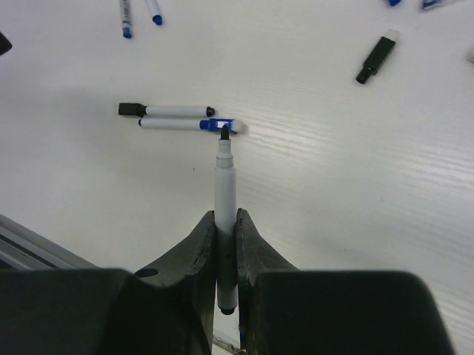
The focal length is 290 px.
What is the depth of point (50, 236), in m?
0.335
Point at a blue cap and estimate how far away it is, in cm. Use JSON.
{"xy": [157, 18], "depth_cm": 28.4}
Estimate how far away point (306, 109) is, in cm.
23.8
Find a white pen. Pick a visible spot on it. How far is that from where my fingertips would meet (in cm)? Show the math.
Where the fingertips would meet: pixel (228, 217), depth ≈ 14.9 cm
White pen: pixel (226, 174), depth ≈ 11.9 cm
Forward = object depth - fingertip depth = 11.9 - 14.9 = -3.0 cm
Right of the fingertips ≈ 0.0 cm
Down from the fingertips ≈ -2.1 cm
Distance = sqrt(forward^2 + right^2 + down^2) = sqrt((-3.0)^2 + 0.0^2 + (-2.1)^2) = 3.7 cm
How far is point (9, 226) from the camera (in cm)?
35.9
